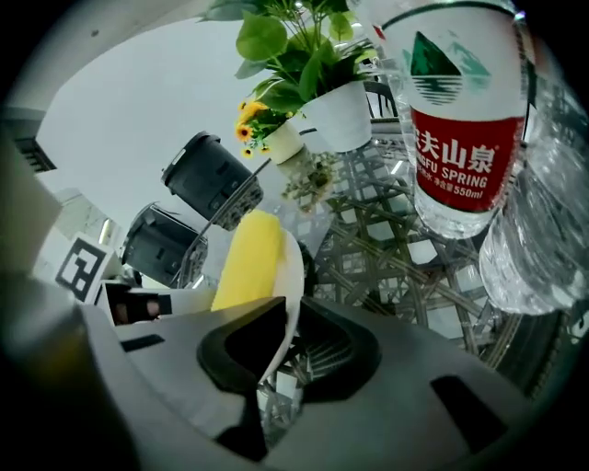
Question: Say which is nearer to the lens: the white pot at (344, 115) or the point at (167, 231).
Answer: That's the white pot at (344, 115).

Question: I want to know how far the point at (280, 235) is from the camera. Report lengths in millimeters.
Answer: Depth: 143 mm.

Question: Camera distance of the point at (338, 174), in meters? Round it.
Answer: It's 0.20 m away.

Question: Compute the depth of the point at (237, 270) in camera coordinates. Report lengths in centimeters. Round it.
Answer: Close to 13 cm.

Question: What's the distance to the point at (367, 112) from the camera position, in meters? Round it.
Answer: 0.15 m or so.

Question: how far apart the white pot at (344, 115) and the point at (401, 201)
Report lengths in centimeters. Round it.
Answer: My estimate is 14 cm.

